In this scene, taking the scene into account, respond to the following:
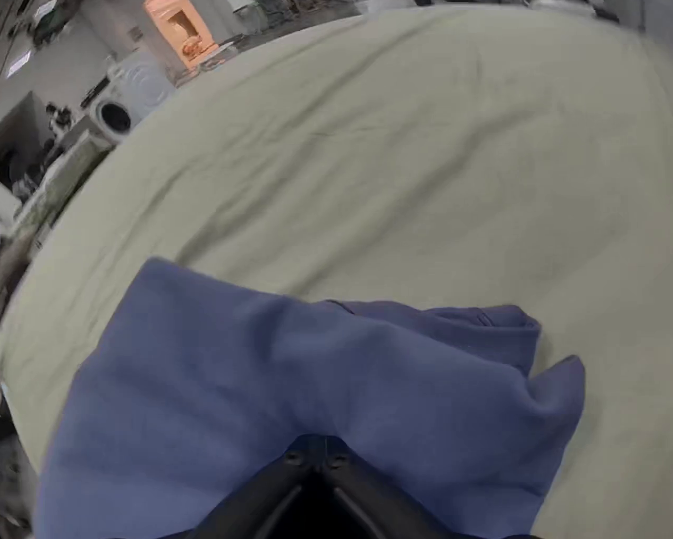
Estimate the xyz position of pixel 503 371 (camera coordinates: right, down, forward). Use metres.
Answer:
(0.048, 0.027, 0.073)

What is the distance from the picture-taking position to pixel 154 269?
0.401 ft

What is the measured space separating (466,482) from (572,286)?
0.090 metres

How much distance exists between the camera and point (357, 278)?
0.450ft

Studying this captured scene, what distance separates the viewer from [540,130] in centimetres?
15.9

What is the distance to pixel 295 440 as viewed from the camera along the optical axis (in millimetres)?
82

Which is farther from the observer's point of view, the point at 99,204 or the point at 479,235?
the point at 99,204

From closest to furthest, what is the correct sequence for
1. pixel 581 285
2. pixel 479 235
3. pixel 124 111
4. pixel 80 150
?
pixel 581 285 → pixel 479 235 → pixel 80 150 → pixel 124 111

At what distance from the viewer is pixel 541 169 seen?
141mm

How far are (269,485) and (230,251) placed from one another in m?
0.145

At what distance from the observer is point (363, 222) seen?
0.514 feet

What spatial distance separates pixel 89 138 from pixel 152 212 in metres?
1.795

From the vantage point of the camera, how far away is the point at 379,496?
2.28 inches

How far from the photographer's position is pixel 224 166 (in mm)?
259

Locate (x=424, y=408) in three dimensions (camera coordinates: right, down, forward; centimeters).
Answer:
(2.4, 3.6, 7.2)

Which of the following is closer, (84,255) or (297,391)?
(297,391)

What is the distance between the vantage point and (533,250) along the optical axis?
4.58 inches

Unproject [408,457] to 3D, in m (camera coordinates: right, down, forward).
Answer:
(0.020, 0.049, 0.068)

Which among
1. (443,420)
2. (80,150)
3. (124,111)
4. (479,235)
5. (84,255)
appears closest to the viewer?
(443,420)

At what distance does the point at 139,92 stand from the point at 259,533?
9.632ft

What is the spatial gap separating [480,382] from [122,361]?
0.419 ft

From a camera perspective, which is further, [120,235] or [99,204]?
[99,204]
